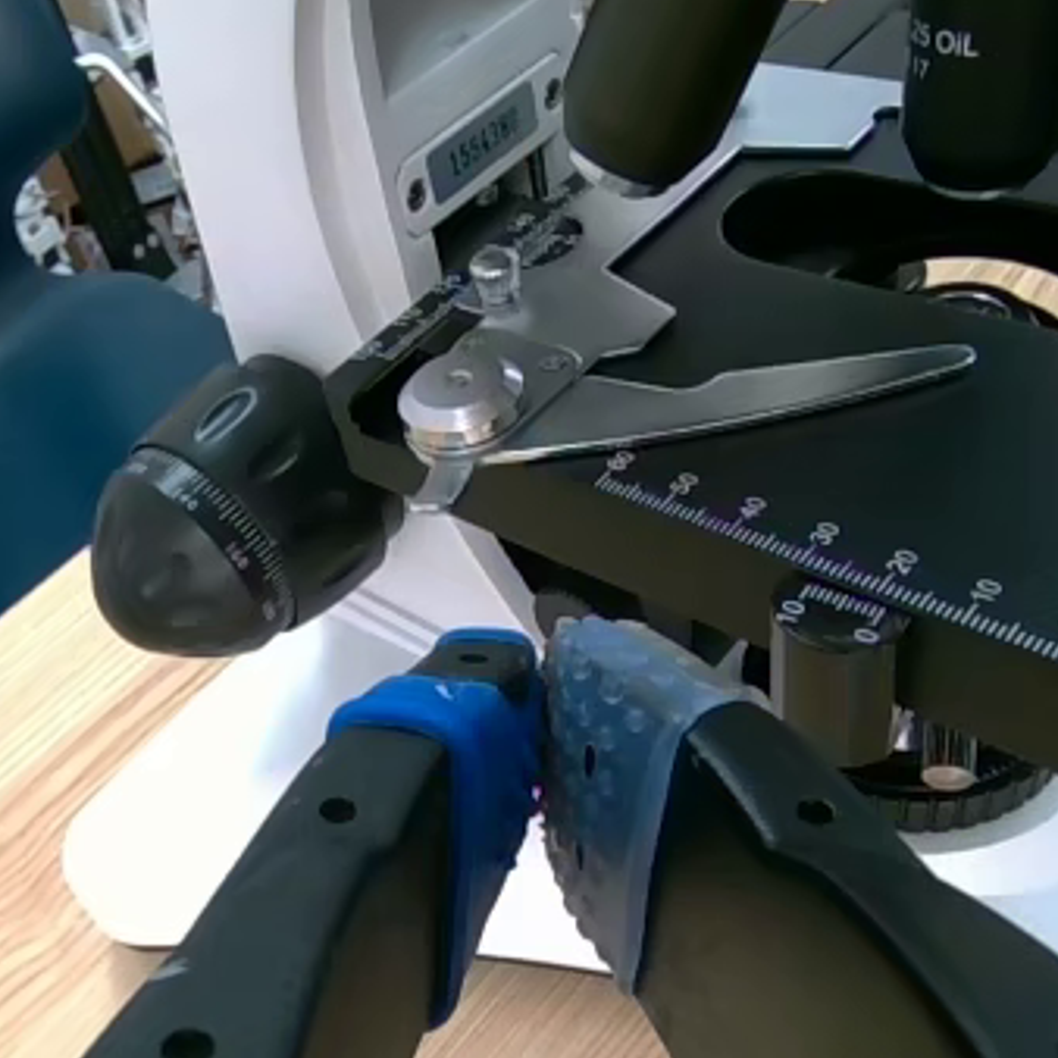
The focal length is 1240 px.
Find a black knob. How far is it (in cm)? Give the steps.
Pixel: (239, 527)
Endpoints: (160, 419), (294, 623)
Size in pixels = √((294 − 160)² + (623 − 419)²) = 244 px
Physical size ≈ 4.8 cm
Distance from the camera = focal length × physical size / size in pixels = 1240 × 4.8 / 244 = 24.4 cm
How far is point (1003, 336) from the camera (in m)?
0.163
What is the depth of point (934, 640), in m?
0.137
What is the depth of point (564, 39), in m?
0.232
